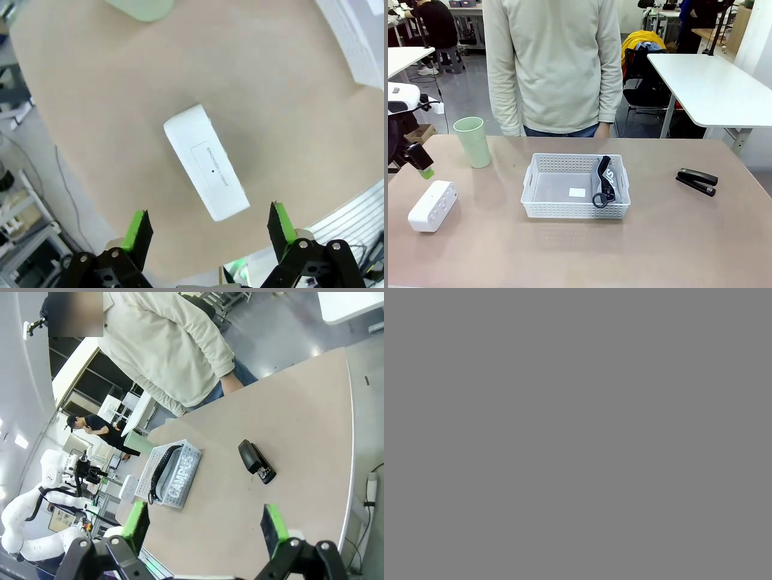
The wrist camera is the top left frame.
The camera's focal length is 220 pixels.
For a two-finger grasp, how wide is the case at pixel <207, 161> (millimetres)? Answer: 48 millimeters
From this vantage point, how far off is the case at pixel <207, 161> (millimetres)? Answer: 231 millimeters
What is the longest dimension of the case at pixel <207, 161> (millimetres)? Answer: 132 millimeters
